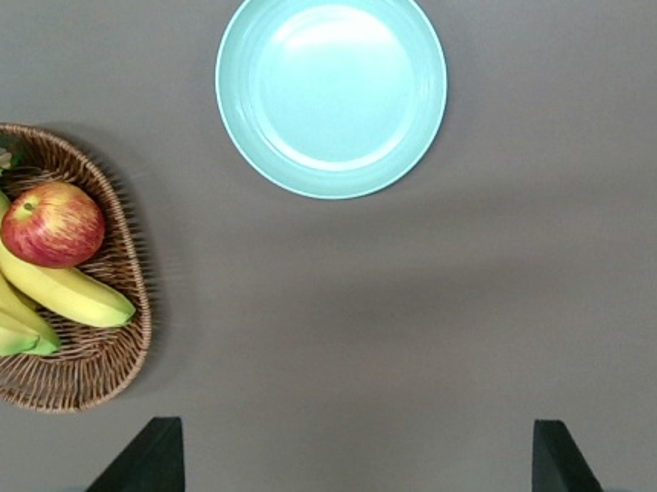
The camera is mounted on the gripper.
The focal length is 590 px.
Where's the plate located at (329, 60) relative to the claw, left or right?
left
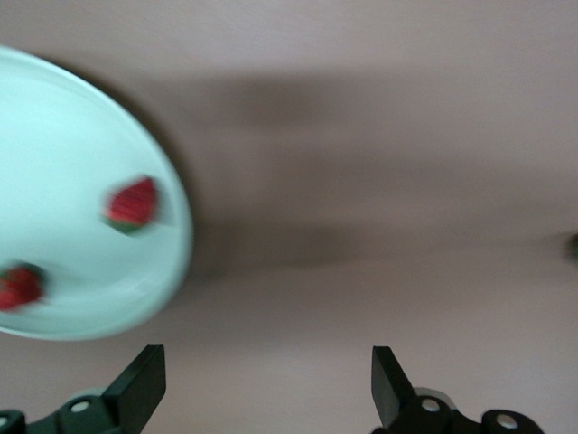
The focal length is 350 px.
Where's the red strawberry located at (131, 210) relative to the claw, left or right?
left
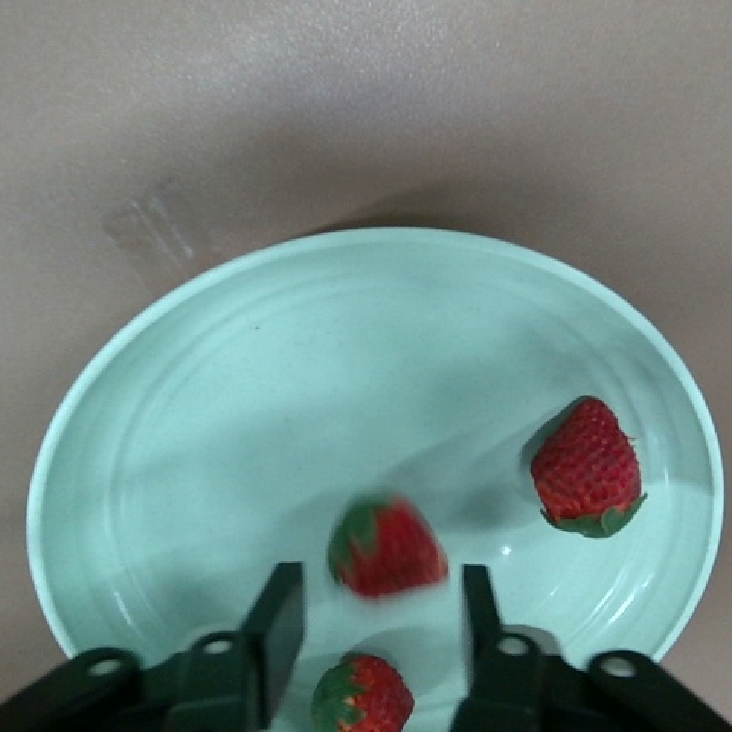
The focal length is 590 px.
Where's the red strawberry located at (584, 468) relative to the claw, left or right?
right
